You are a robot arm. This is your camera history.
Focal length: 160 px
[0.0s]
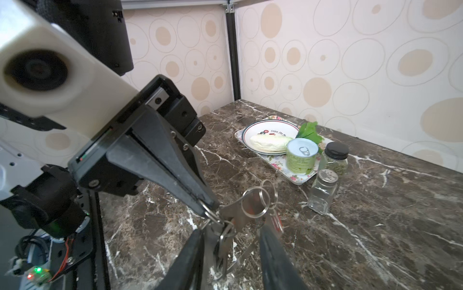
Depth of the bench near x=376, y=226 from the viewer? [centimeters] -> 31.4 cm
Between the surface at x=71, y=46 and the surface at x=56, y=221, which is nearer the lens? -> The surface at x=71, y=46
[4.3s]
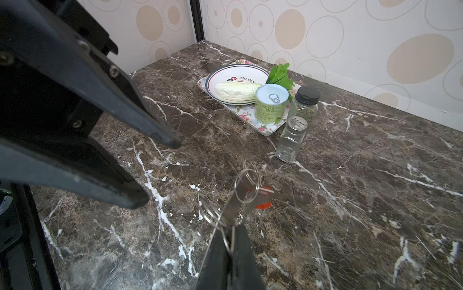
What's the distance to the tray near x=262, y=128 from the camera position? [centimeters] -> 39.2 cm
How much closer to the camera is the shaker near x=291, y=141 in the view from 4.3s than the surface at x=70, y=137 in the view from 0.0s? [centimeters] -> 26.4 cm
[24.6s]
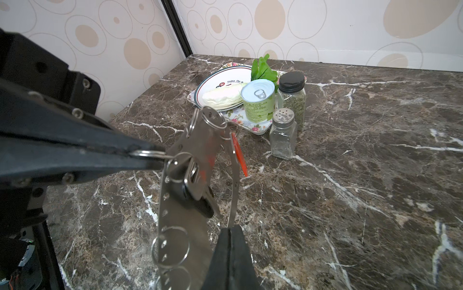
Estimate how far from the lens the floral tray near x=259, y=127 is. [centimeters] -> 37.2 cm
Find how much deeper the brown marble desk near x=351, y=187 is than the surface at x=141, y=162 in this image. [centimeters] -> 17.5 cm
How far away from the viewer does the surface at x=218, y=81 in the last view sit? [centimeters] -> 52.4 cm
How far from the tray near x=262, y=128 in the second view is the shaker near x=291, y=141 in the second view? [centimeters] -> 10.8 cm
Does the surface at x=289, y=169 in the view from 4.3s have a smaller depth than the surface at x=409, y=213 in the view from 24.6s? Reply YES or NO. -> NO
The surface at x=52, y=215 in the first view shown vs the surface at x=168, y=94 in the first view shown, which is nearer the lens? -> The surface at x=168, y=94 in the first view shown
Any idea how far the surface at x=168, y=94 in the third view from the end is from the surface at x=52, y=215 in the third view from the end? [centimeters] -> 36.5 cm
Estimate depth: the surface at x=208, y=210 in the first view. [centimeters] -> 10.5 cm
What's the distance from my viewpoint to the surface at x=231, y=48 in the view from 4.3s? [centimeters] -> 68.4 cm
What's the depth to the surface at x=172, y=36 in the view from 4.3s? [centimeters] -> 71.0 cm
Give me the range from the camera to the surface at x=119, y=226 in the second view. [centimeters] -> 27.6 cm
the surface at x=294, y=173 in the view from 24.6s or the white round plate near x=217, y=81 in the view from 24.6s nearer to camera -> The surface at x=294, y=173 in the view from 24.6s
